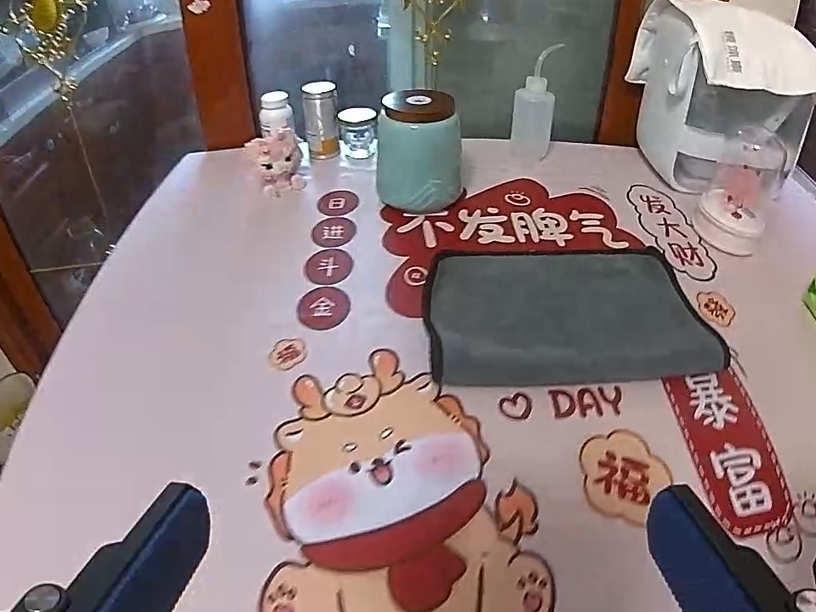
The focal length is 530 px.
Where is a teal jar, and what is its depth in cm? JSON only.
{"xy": [419, 158], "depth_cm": 59.5}
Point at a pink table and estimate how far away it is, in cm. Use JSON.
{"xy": [170, 291], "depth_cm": 55.3}
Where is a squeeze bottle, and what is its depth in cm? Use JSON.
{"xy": [532, 108], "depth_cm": 70.7}
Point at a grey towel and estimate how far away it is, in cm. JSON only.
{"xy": [573, 317], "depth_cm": 50.3}
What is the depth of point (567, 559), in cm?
35.1
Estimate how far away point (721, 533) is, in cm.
8.6
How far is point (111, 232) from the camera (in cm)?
98.9
